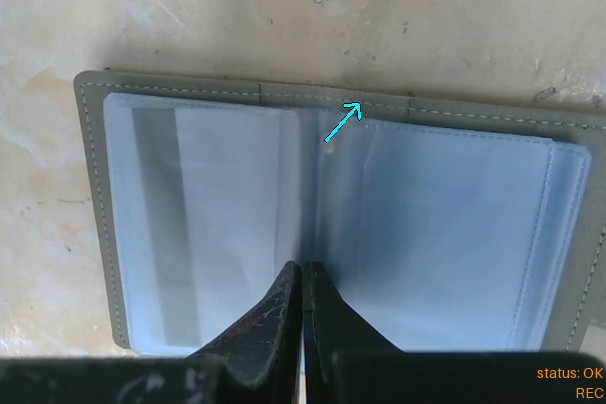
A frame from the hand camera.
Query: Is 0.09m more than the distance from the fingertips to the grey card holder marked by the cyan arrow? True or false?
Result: true
